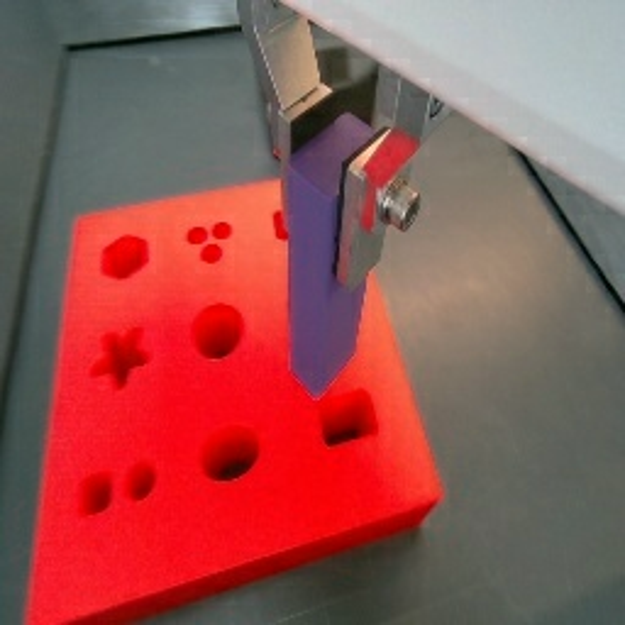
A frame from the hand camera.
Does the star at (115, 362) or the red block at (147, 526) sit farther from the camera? the star
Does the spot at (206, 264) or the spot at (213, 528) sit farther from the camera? the spot at (206, 264)
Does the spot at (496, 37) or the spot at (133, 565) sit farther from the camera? the spot at (133, 565)
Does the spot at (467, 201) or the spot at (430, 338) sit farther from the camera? the spot at (467, 201)
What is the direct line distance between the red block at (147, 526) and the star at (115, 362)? 10 centimetres
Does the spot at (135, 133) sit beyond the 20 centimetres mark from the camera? yes
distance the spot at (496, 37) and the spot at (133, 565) 23 centimetres
